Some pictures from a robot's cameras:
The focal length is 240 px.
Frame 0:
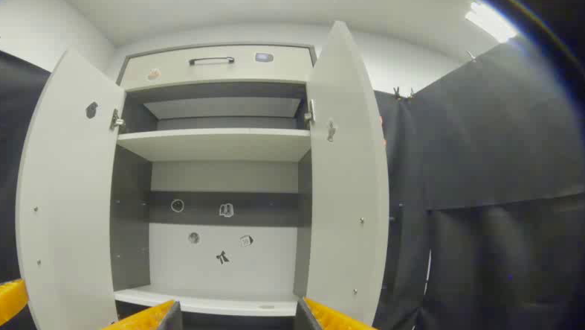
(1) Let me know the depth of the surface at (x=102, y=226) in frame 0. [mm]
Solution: 376 mm
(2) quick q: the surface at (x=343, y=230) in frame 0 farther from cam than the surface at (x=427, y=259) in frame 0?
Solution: nope
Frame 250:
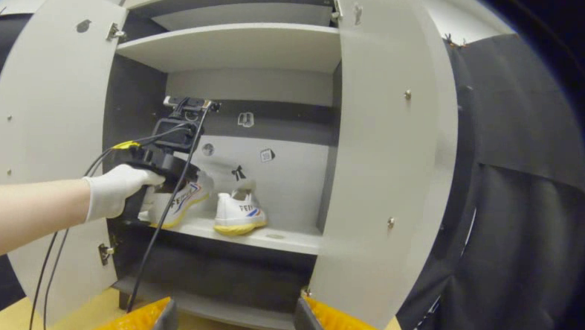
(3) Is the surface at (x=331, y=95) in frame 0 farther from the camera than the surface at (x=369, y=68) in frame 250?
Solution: yep
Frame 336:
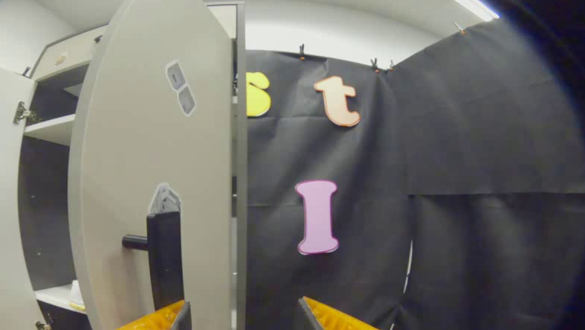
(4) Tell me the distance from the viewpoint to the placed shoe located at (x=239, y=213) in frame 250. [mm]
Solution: 395 mm
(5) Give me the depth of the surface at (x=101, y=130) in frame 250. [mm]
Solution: 379 mm
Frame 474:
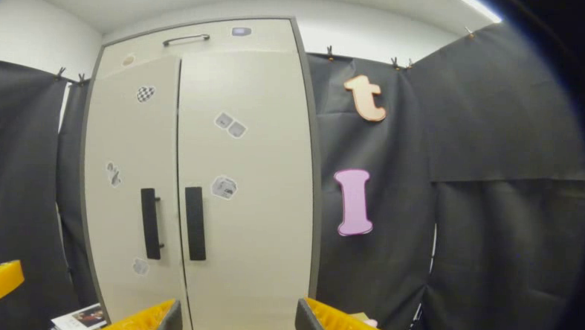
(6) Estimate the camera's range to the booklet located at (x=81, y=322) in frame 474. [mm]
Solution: 365 mm
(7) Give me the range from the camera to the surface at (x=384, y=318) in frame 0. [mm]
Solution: 896 mm
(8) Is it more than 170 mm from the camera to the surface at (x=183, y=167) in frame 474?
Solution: yep
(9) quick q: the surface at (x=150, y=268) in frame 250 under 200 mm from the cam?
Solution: nope
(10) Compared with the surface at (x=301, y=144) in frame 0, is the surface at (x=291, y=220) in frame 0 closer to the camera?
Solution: nope
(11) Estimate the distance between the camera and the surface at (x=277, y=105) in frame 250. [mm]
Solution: 647 mm
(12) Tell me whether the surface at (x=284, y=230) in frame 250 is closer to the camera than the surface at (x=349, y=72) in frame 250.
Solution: nope
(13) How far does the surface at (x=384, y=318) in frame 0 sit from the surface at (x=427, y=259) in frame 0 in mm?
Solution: 391 mm
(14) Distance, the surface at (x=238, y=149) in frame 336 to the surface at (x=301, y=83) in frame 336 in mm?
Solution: 781 mm
